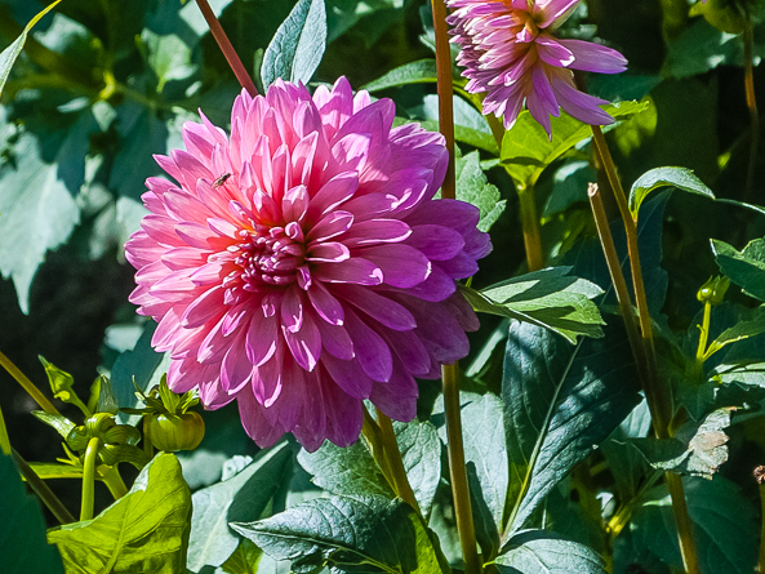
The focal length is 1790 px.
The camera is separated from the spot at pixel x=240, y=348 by 20.4 in.
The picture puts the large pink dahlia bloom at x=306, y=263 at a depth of 20.4 in.
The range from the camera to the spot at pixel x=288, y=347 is 20.5 in.
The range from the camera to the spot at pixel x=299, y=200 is 20.2 in.
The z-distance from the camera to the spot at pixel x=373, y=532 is 21.5 in.
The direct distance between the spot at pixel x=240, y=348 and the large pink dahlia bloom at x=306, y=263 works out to 1.2 in.
